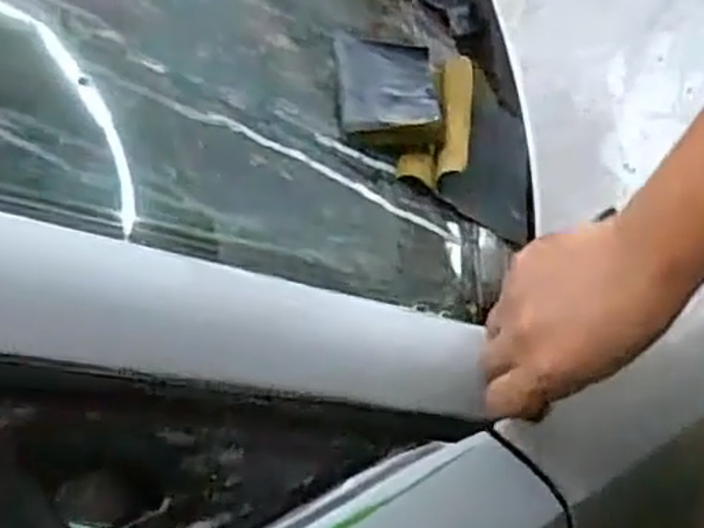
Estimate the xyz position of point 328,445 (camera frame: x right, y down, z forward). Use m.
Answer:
(-0.012, 0.101, 0.496)

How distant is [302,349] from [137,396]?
83mm

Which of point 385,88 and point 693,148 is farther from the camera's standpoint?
point 385,88

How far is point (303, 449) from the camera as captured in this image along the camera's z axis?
19.25 inches

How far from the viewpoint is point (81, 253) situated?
40.7cm

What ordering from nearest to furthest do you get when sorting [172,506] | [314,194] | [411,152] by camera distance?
[172,506] → [314,194] → [411,152]

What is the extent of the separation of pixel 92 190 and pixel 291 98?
17.3 centimetres

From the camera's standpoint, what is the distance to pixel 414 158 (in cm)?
60.4

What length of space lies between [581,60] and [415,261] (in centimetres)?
19.4

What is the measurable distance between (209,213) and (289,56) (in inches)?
6.95

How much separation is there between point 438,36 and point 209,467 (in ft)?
1.47

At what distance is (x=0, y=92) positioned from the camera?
0.45m

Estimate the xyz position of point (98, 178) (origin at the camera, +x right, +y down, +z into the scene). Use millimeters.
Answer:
(-118, -41, 452)

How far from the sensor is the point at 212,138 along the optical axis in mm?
514

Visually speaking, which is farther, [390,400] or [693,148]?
[390,400]

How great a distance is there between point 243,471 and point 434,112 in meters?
0.28

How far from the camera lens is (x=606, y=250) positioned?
1.468ft

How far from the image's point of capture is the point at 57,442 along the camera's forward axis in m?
0.43

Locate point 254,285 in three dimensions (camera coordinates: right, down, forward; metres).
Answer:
(-0.046, 0.011, 0.450)

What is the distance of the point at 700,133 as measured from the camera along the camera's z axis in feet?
1.43

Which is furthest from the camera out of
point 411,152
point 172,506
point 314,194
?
point 411,152

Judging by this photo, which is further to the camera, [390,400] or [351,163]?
[351,163]

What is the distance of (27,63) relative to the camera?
0.47m
